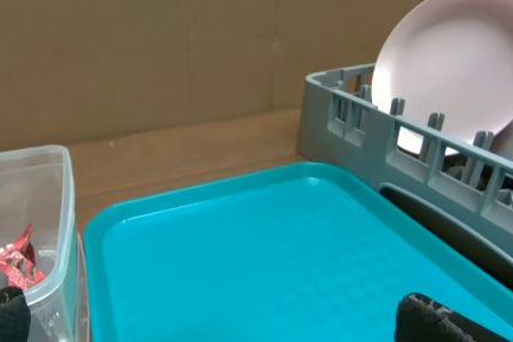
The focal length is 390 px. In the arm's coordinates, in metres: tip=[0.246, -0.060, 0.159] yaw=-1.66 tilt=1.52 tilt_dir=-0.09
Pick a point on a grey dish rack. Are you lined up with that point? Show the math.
Grey dish rack: pixel (506, 213)
Spot straight below the gripper: below the image
Gap right in the image ~ 0.222 m
Gap up in the image ~ 0.175 m
Image right, in the arm's axes = (cos(yaw), sin(yaw)) = (cos(-1.66), sin(-1.66)) = (-0.089, -0.996)
Image up, in the arm's axes = (-sin(yaw), cos(yaw)) = (0.996, -0.089)
Move = gap right * image right + gap up * image up = 0.222 * (-0.089, -0.996) + 0.175 * (0.996, -0.089) = (0.155, -0.237) m
Goal = tip + move = (0.246, -0.060) + (0.155, -0.237) = (0.401, -0.297) m
Distance to move = sqrt(0.155**2 + (-0.237)**2) = 0.283 m
Lined up (within 0.02 m)? 0.283 >= 0.02, so no
